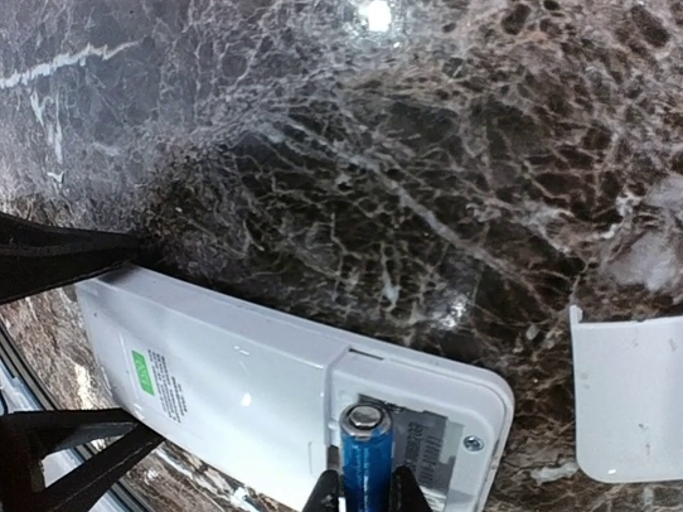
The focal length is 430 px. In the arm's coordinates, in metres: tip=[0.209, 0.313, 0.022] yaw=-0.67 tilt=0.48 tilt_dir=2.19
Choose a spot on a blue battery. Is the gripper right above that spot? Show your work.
Blue battery: pixel (368, 435)
Spot straight below the gripper: (365, 484)
Error right in the picture ≈ 0.006 m
Error up in the picture ≈ 0.025 m
Picture right, in the arm's axes = (cos(yaw), sin(yaw)) = (cos(-0.67), sin(-0.67)) = (0.784, -0.621)
Picture up, in the arm's axes = (-sin(yaw), cos(yaw)) = (0.621, 0.784)
Move = error right · picture right + error up · picture up = 0.006 · (0.784, -0.621) + 0.025 · (0.621, 0.784) = (0.020, 0.016) m
Goal = tip + move = (0.209, 0.313) + (0.020, 0.016) = (0.229, 0.329) m
Distance to move = √(0.020² + 0.016²) = 0.026 m
Lined up (within 0.02 m)? 0.026 ≥ 0.02, so no
